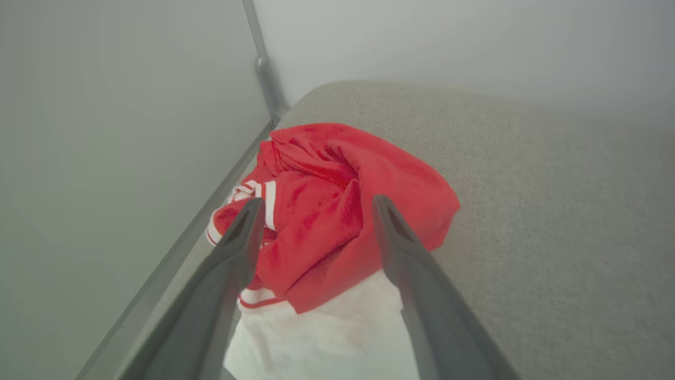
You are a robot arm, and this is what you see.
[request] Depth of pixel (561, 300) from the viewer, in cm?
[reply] 19.0 centimeters
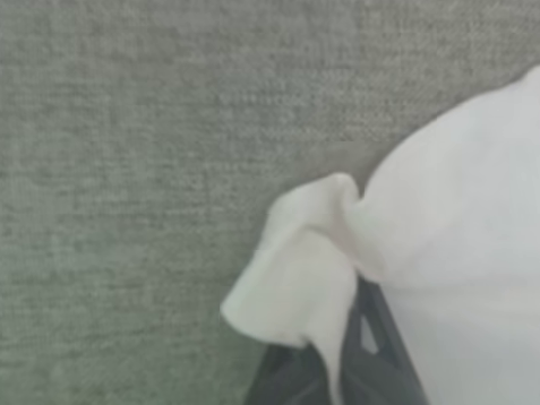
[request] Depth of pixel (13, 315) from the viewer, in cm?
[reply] 9.5 centimeters
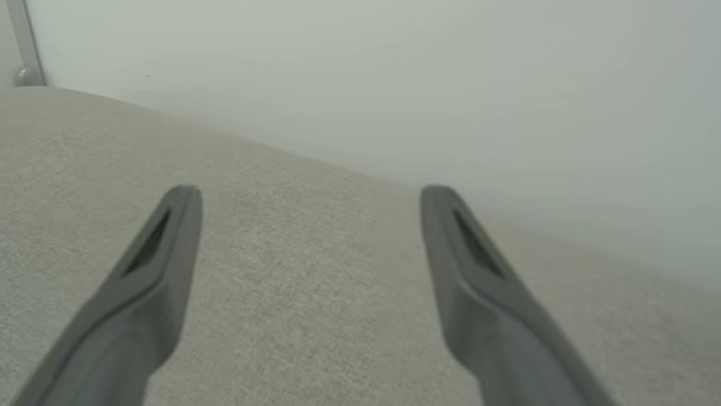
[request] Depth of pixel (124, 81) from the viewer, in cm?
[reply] 84.8 centimeters
